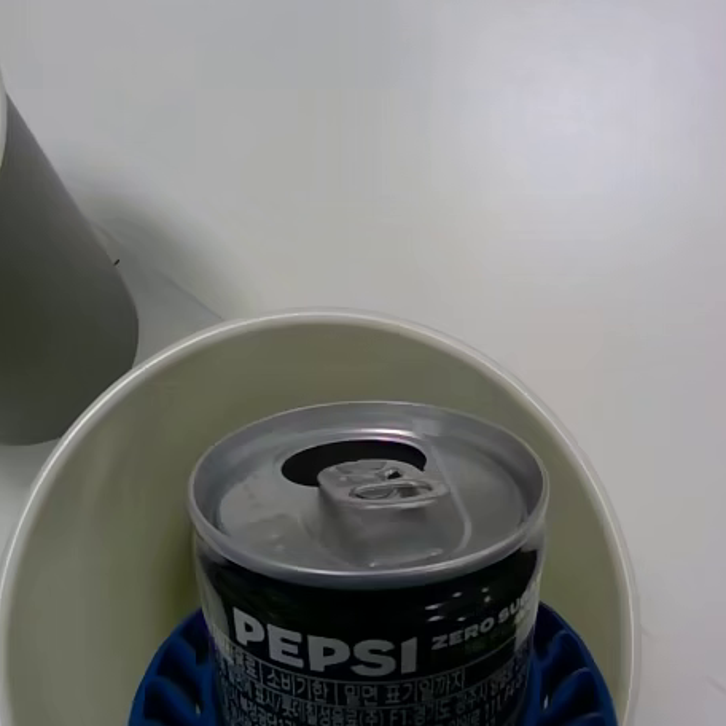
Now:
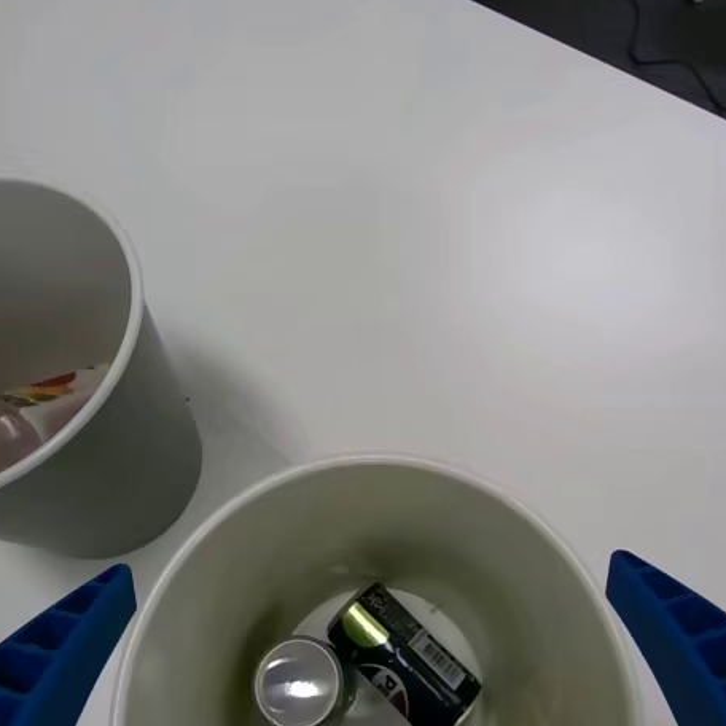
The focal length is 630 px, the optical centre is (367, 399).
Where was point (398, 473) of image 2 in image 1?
[347, 333]
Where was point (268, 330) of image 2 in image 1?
[207, 179]
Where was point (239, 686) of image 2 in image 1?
[183, 581]
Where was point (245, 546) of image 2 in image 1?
[165, 429]
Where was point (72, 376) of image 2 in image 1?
out of view
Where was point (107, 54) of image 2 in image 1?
out of view
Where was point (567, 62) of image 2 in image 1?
out of view
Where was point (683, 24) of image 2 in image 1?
out of view
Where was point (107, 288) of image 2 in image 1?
out of view
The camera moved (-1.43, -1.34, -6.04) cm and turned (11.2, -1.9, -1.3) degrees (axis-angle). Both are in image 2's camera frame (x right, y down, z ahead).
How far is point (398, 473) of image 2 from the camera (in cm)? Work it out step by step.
Same point in image 1: (347, 333)
Lens distortion: small
With the camera's turn undone = (347, 333) rotated by (-11.2, 1.9, 1.3) degrees = (368, 456)
Disparity in x = 368 - 398 = -30 px
Pixels from centre = 368 - 367 = 1 px
Depth = (focal length · move right - pixels from centre · move ahead) / disparity = (630 · (-1.43) - 1 · (-6.04)) / (-30) = (-900.9 - (-6.04)) / (-30) = -894.86 / (-30) = 29.8 cm
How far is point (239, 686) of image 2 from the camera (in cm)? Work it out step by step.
Same point in image 1: (183, 581)
Lens distortion: small
With the camera's turn undone = (183, 581) rotated by (-11.2, 1.9, 1.3) degrees = (186, 717)
Disparity in x = 186 - 239 = -53 px
Pixels from centre = 186 - 367 = -181 px
Depth = (focal length · move right - pixels from centre · move ahead) / disparity = (630 · (-1.43) - (-181) · (-6.04)) / (-53) = (-900.9 - 1093.24) / (-53) = -1994.14 / (-53) = 37.6 cm
